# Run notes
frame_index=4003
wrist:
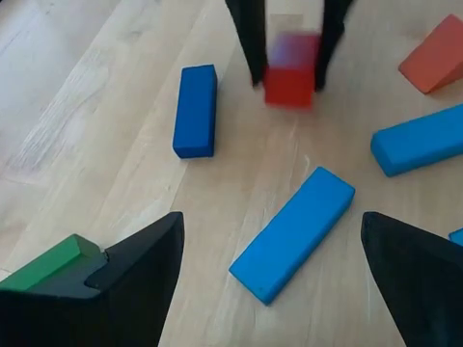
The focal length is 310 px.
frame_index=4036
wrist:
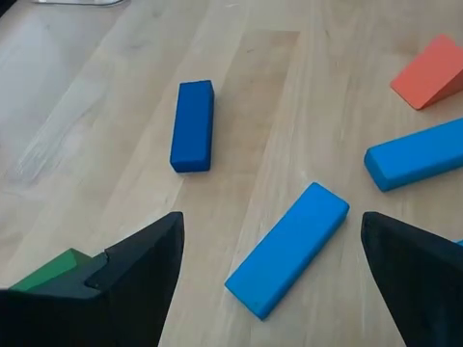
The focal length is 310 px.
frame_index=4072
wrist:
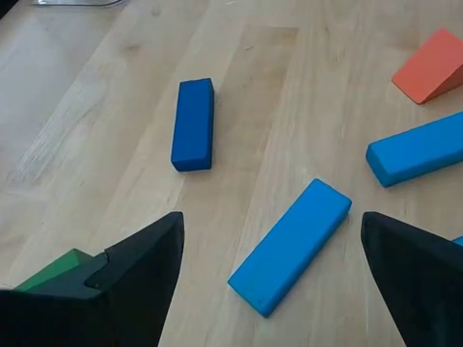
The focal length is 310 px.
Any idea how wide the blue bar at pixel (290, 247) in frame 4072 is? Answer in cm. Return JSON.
{"result_cm": 2.5}
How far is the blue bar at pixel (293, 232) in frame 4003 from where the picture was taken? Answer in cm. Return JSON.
{"result_cm": 16.0}
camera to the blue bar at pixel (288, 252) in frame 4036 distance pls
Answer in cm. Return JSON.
{"result_cm": 16.1}
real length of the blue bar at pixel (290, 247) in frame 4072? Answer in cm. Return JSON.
{"result_cm": 7.5}
